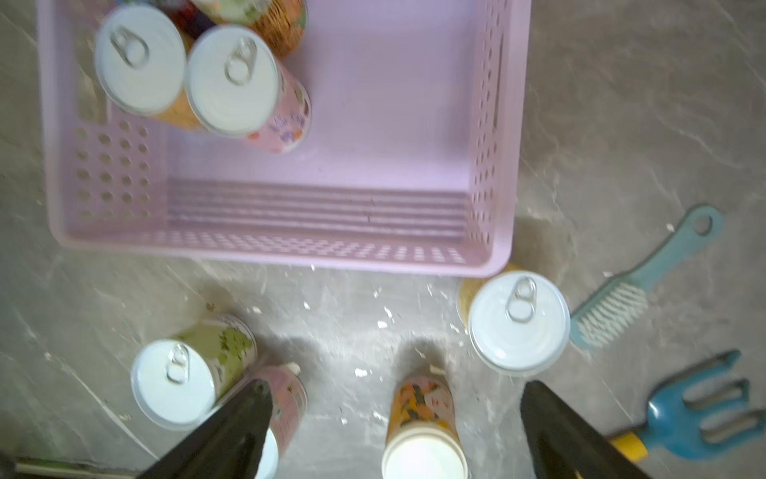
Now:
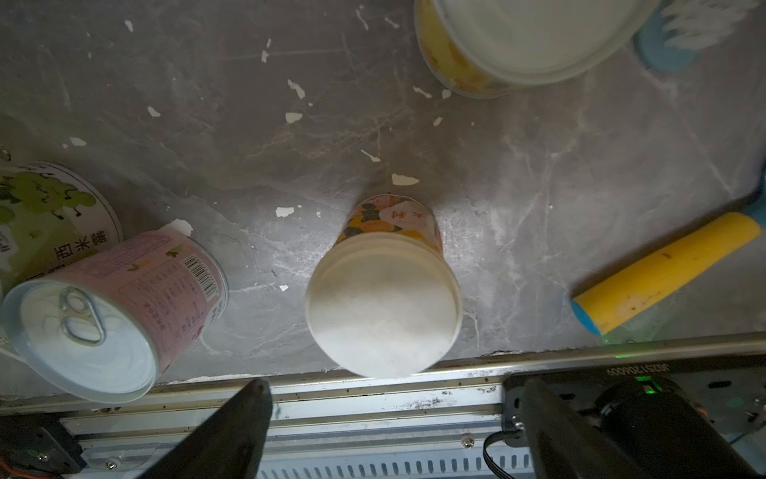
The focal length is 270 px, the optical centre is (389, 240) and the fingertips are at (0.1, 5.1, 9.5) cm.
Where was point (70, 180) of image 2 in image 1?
[244, 330]
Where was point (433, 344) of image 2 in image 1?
out of view
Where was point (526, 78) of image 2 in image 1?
[510, 371]
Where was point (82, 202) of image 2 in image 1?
[247, 346]
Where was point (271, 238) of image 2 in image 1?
[347, 387]
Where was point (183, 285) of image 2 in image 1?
[293, 413]
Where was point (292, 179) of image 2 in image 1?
[371, 355]
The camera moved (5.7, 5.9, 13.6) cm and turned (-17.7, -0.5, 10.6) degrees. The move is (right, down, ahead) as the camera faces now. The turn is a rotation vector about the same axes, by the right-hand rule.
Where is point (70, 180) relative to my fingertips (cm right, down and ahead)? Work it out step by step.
In image 1: (244, 330)
Lens distortion: small
With the camera's turn undone = (244, 330) rotated by (17.7, 0.5, -10.6) degrees = (266, 267)
Shift in x = 266 - 70 = 196 px
Pixels from centre = 266 - 389 = -123 px
Depth = (focal length * move right - pixels from centre * move ahead) / shift = (270 * 5.7 - (-123) * 13.6) / 196 = (1539 - (-1672.8)) / 196 = 3211.8 / 196 = 16.4 cm
Right of the camera ~ -19.5 cm
Down from the camera ~ -3.4 cm
From the fingertips = (right, down, depth) - fingertips = (-19.5, -3.4, 16.4) - (0.1, 5.1, 9.5) = (-19.6, -8.5, 6.9) cm
Between the fingers? no
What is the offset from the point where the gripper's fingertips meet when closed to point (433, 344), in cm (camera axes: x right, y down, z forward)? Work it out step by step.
In image 1: out of view, so can't triangulate
Depth ~ 11.6 cm
Right of the camera ~ 1.9 cm
Down from the camera ~ 4.2 cm
From the fingertips = (right, down, depth) - fingertips = (1.9, 4.2, 11.6) - (0.1, 5.1, 9.5) = (1.8, -0.9, 2.1) cm
Between the fingers? no
